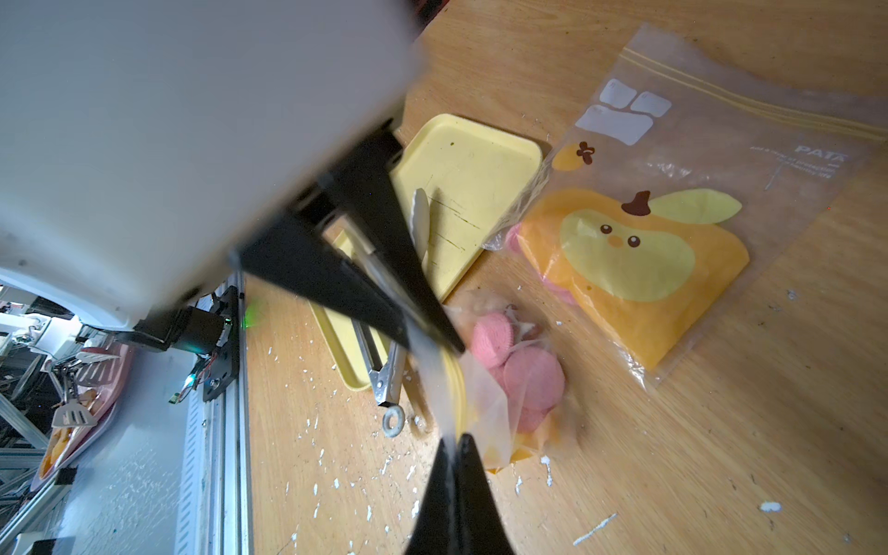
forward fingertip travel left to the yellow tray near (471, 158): 13.1in
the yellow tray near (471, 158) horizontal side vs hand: right
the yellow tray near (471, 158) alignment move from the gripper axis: right 0.9in and up 1.5in
